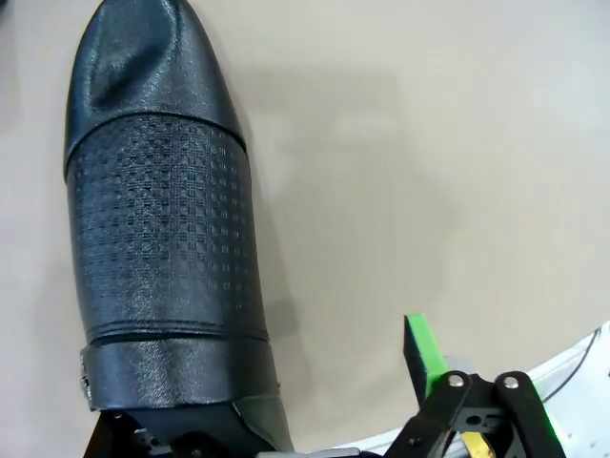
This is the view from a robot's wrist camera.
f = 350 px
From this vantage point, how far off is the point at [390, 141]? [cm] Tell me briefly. The depth is 16.0 cm.
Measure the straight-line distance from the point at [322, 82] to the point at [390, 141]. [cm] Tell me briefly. roughly 4.3 cm
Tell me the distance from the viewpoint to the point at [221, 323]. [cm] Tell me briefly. Maybe 10.5 cm.
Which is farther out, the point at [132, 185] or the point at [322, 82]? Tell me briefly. Looks like the point at [322, 82].
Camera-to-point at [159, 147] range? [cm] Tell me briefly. 10.6 cm.
